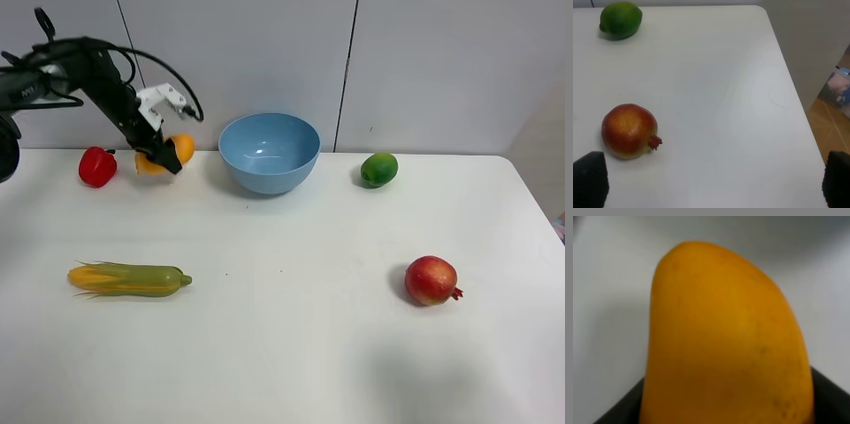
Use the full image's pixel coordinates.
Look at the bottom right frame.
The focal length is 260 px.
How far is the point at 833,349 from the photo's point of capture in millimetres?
127

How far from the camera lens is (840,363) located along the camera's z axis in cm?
12.7

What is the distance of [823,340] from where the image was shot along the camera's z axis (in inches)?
5.01

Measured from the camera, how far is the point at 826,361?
0.127 m

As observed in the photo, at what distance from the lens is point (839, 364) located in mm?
127

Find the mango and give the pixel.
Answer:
[724, 346]

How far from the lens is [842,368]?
12.7cm

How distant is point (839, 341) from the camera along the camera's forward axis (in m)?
0.128

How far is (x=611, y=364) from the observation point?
0.129 metres
